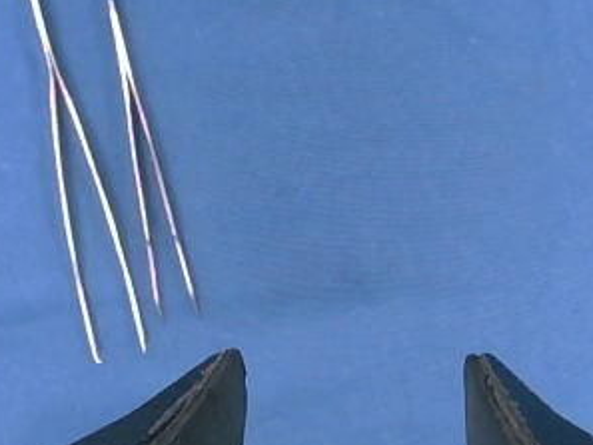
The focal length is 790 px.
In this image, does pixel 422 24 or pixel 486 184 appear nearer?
pixel 422 24

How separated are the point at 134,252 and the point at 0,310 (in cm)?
5.1

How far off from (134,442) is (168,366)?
0.214 m

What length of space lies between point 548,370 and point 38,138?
8.91 inches

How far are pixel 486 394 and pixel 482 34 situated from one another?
197 millimetres

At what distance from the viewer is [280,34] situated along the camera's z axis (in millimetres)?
277

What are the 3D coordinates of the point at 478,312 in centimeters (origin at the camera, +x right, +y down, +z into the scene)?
(7.6, 3.8, 32.2)

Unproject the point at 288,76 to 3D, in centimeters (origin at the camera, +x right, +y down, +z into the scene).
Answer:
(-0.2, -5.1, 28.2)

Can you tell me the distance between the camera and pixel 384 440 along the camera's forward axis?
0.335m

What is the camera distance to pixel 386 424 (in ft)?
1.092

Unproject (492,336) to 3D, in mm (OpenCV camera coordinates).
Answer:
(83, 49, 327)

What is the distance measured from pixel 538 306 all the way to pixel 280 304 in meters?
0.110

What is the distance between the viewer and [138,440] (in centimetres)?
10.0

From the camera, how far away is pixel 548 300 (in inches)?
12.82

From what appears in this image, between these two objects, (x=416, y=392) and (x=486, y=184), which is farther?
(x=416, y=392)

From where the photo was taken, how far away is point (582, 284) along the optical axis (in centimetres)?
32.6

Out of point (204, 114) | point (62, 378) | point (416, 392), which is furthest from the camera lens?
point (416, 392)

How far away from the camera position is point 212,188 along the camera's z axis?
29.0 cm

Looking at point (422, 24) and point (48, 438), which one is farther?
point (48, 438)

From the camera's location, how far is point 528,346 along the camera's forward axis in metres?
0.331

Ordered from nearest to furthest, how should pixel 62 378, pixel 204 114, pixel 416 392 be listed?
pixel 204 114 < pixel 62 378 < pixel 416 392

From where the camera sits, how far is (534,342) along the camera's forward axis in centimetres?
33.1

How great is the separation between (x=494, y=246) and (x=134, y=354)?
14.8 cm
